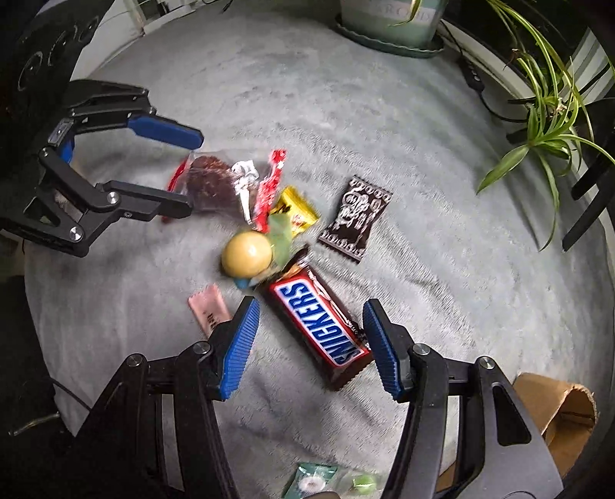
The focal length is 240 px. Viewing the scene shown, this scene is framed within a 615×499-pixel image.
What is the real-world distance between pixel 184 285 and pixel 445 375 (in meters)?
0.149

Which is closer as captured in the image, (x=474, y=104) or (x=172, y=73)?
(x=474, y=104)

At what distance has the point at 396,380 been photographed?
0.066 metres

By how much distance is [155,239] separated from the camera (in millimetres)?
148

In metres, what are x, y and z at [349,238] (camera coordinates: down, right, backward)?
(-0.003, 0.024, -0.137)

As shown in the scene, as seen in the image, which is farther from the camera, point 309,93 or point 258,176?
point 309,93

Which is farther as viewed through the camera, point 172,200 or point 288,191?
point 288,191

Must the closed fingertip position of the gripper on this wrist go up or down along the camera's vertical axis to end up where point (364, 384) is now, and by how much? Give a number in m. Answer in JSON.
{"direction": "down", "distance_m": 0.046}

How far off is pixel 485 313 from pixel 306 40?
1.084ft

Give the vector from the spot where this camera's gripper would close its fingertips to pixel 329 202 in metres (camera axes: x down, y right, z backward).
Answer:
(-0.062, 0.013, -0.019)

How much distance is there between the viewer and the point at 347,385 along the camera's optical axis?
11.8cm

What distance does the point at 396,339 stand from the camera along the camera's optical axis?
0.267 feet

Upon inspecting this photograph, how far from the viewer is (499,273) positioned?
130mm

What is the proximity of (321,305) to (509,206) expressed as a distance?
0.175 meters

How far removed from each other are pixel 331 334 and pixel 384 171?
11.2 cm

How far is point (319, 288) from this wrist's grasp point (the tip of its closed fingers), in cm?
1.9

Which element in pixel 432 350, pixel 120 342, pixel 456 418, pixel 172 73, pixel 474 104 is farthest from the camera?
pixel 172 73

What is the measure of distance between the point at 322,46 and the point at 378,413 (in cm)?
34.3

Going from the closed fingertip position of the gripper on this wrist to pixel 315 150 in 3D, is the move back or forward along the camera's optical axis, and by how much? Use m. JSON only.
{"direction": "forward", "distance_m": 0.031}

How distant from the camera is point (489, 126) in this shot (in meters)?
0.166

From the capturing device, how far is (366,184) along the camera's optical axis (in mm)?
145

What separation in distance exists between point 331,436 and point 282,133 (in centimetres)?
21.1

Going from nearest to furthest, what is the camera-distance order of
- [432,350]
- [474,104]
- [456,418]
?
1. [432,350]
2. [456,418]
3. [474,104]

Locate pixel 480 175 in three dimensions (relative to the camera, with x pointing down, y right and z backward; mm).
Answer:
(-55, 141, -151)

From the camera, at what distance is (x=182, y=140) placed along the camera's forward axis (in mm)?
142

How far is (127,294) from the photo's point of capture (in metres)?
0.138

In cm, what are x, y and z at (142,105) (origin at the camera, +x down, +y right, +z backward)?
(-9.7, -11.7, -11.5)
